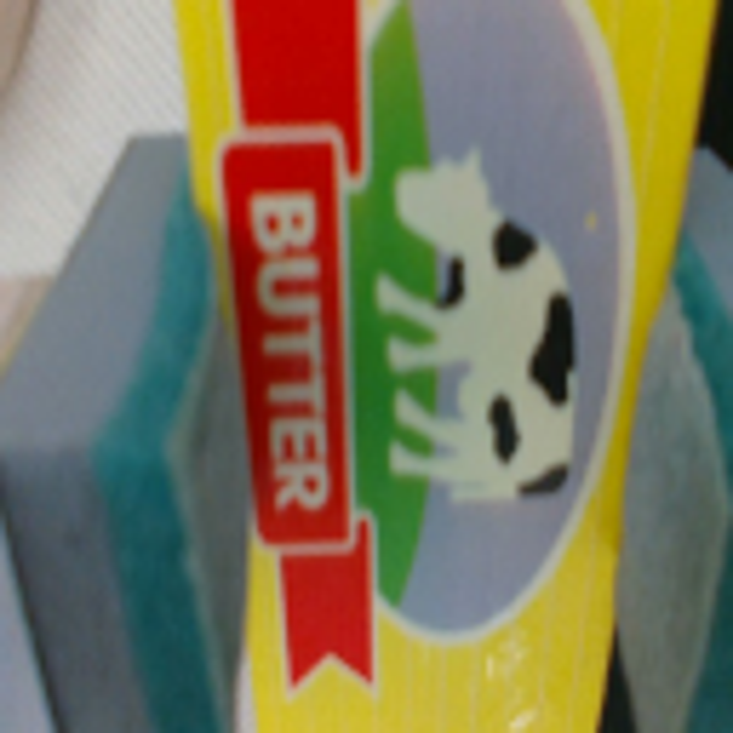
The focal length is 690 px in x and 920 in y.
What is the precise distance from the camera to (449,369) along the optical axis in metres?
0.065

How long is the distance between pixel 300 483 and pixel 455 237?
0.079 ft

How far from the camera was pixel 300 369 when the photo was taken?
0.065m

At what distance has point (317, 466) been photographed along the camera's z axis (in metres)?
0.069

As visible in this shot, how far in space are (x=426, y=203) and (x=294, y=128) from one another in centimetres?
1.2

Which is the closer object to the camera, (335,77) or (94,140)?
(335,77)

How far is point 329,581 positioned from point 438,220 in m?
0.031

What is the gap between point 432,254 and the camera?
0.062 metres

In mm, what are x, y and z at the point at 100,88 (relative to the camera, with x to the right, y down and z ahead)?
(-50, -41, 134)

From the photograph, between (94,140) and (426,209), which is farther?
(94,140)

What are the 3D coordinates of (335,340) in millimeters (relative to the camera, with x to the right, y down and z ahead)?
(-3, -2, 64)

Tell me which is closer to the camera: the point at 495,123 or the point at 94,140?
the point at 495,123

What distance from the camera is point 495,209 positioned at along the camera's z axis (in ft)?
0.198

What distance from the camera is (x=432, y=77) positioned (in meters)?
0.056

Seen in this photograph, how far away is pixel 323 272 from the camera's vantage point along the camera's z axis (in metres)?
0.062

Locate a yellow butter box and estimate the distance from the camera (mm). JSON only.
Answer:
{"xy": [432, 346], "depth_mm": 65}

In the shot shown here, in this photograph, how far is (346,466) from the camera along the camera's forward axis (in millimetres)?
69
